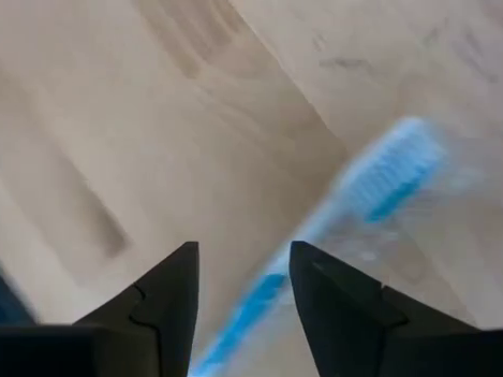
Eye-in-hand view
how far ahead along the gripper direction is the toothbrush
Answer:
About 0.7 cm
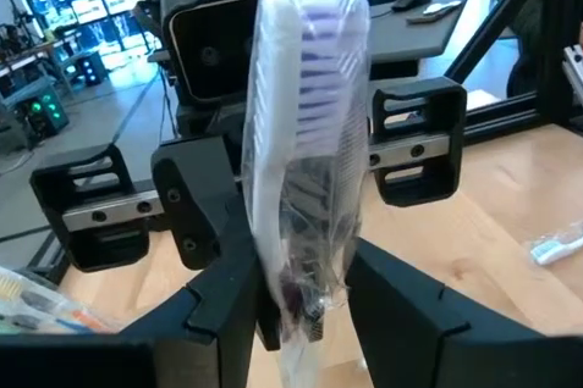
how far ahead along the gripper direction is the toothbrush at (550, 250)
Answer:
About 22.1 cm
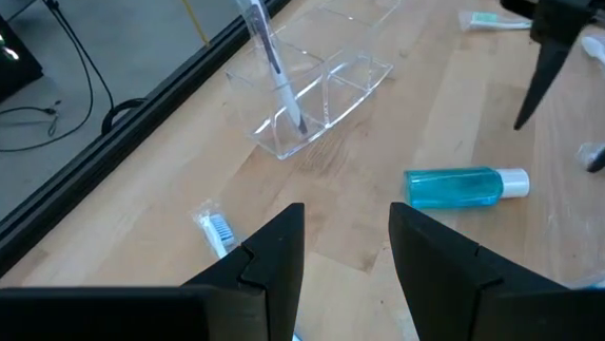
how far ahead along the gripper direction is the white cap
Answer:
About 14.2 cm
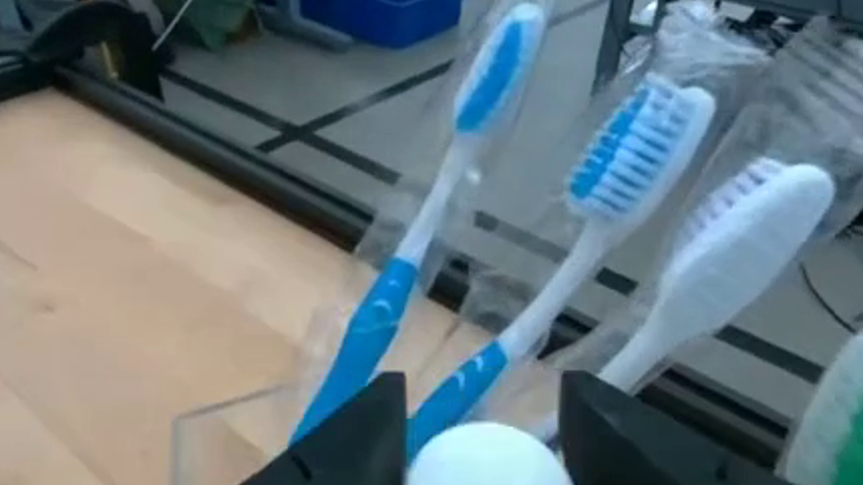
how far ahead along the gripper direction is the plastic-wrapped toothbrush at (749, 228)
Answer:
About 1.1 cm
